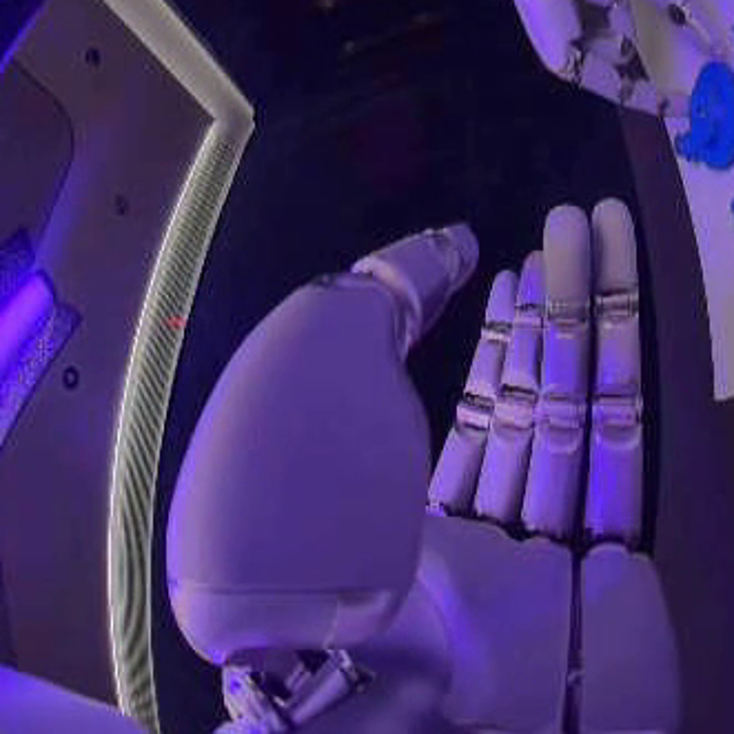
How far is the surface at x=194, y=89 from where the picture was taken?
The camera's distance to the surface at x=194, y=89 comes out to 1.48 meters.
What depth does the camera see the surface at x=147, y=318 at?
From the lens, the surface at x=147, y=318 is about 1.35 meters away.
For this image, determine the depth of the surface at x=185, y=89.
The depth of the surface at x=185, y=89 is 1.45 meters.
